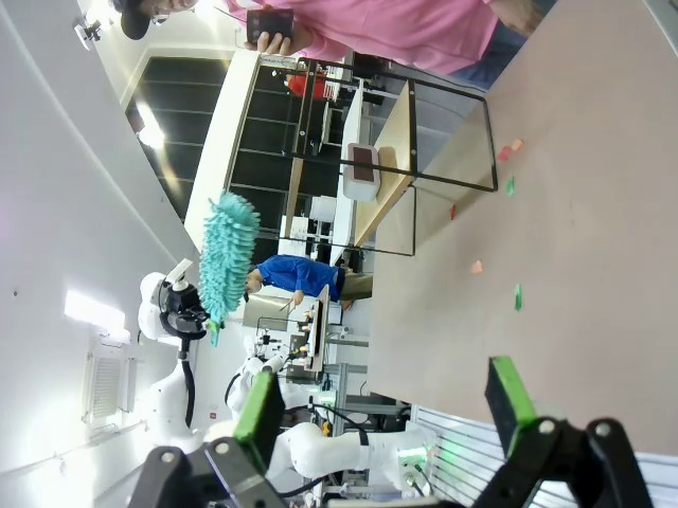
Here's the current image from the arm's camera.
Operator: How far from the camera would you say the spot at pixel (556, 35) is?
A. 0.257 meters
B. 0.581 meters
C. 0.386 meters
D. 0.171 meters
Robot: C
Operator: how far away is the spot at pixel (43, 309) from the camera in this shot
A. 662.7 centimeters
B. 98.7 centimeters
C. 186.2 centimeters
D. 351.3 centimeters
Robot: C
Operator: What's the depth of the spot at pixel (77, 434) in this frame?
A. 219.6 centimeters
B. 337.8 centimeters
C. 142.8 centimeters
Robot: A
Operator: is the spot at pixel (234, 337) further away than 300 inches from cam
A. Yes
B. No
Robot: B
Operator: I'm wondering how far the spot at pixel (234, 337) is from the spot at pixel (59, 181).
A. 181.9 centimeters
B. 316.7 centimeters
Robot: B
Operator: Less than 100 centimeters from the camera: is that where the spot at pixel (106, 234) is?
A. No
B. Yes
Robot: A
